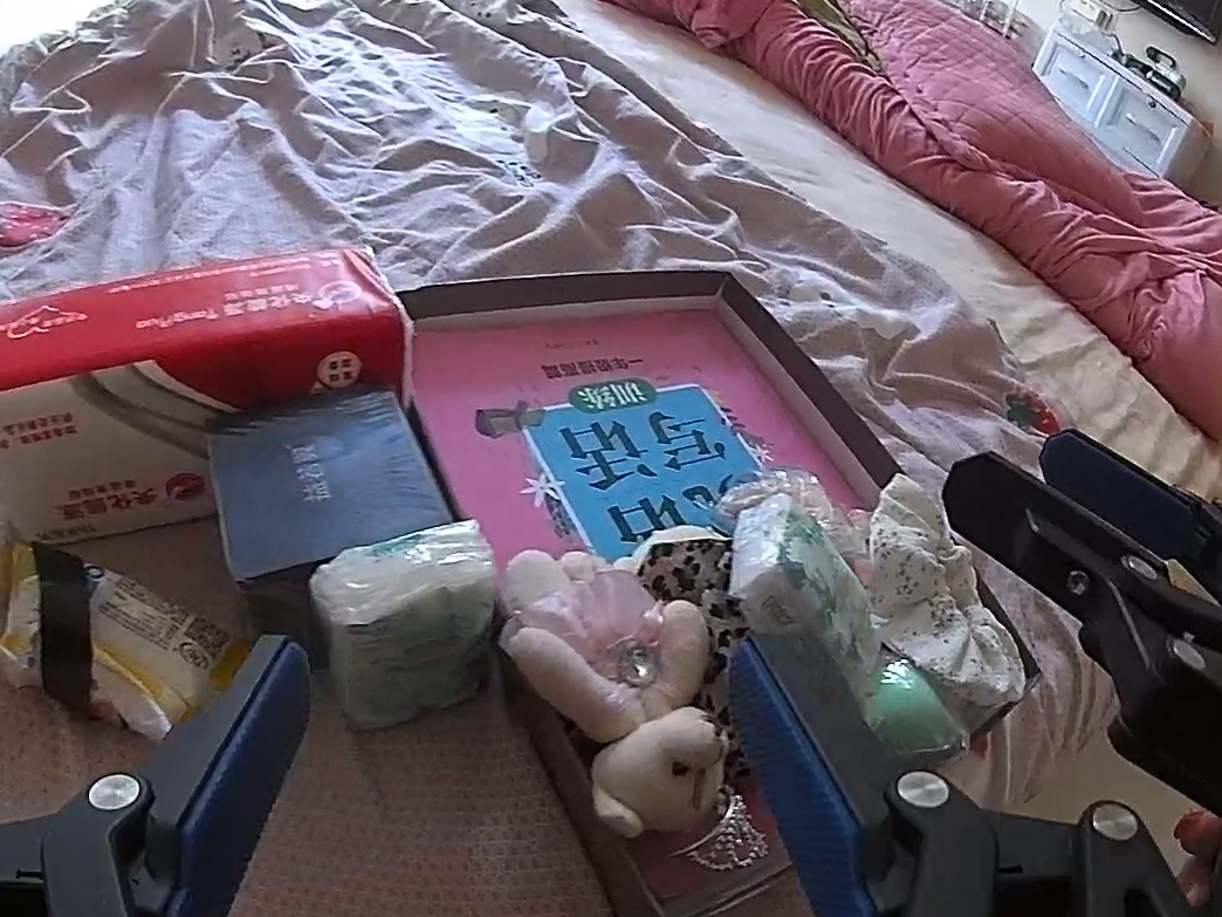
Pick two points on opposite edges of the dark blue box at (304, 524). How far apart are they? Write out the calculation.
Actual size ~ 7.5 cm
Endpoints: (225, 559), (431, 470)
Size in the image = sqrt((431 - 225)**2 + (559 - 470)**2) = 224 px
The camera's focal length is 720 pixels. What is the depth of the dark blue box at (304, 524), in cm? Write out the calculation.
Depth = focal length * actual size / size in the image = 720 * 7.5 / 224 = 24.1 cm
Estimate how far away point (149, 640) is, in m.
0.222
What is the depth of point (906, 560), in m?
0.256
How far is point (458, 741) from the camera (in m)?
0.246
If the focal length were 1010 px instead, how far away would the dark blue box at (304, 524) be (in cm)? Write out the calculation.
Depth = focal length * actual size / size in the image = 1010 * 7.5 / 224 = 33.8 cm
